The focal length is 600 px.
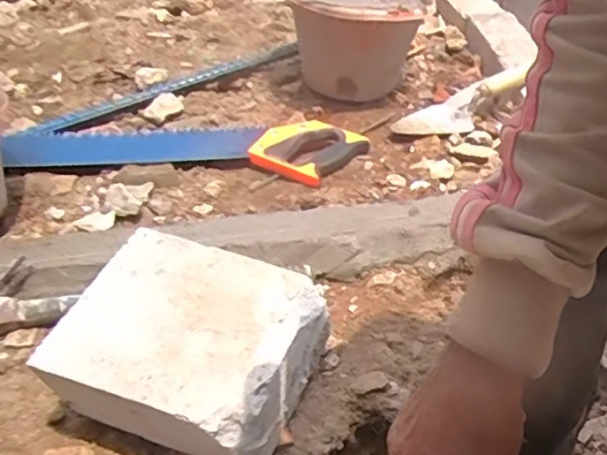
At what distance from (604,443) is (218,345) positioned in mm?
508

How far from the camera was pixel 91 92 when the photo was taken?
1115mm

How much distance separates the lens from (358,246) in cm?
74.0

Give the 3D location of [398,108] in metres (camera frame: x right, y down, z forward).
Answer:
(0.169, -0.205, 1.034)

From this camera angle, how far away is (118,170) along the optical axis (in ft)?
3.06

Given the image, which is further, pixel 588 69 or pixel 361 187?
pixel 361 187

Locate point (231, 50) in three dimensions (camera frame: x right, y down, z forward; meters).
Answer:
(-0.131, -0.338, 1.208)

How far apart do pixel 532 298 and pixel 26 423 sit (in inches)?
20.58

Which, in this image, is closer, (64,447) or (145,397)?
(145,397)

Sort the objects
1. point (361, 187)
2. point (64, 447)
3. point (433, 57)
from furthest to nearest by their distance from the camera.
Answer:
point (433, 57), point (361, 187), point (64, 447)

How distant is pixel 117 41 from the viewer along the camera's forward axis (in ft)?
4.33

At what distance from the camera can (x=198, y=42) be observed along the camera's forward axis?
4.021ft

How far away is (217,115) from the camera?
3.412 ft

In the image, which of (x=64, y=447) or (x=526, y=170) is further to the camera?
(x=64, y=447)

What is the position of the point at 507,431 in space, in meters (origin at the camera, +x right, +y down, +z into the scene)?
(0.114, 0.114, 0.317)

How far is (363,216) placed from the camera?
0.78 metres

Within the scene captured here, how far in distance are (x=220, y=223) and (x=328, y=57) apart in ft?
1.28

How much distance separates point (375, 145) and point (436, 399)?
65.1 cm

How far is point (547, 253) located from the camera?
0.30 metres

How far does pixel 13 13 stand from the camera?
4.820 feet

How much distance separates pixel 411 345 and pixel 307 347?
0.16 metres

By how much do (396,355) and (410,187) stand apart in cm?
29.0

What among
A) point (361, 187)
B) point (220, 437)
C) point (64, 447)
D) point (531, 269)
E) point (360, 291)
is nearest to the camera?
point (531, 269)
